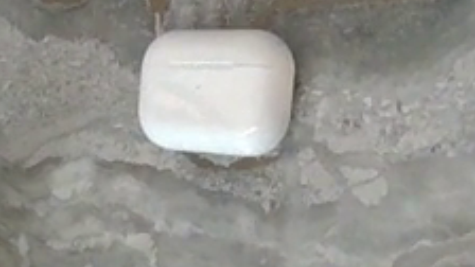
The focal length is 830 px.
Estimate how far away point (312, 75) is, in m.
0.294
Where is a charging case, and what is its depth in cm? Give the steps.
Pixel: (217, 92)
Edge pixels: (138, 94), (293, 94)
Span in the image = 293 − 138 = 155 px
Real span ≈ 5.8 cm
Depth = focal length × real span / span in the image = 830 × 5.8 / 155 = 31.1 cm
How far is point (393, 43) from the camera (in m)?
0.280
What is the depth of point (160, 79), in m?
0.306
